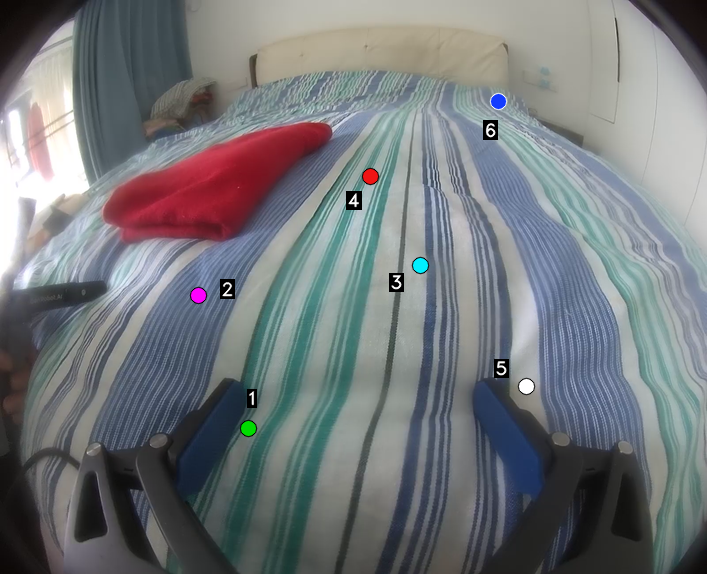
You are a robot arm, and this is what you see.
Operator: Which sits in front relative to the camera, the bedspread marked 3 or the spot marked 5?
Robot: spot marked 5
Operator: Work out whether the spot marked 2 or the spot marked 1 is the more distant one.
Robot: spot marked 2
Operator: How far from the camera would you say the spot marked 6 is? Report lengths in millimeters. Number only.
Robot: 869
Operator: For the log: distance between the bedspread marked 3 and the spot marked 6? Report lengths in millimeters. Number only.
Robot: 1317
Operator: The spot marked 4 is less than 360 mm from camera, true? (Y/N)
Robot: Y
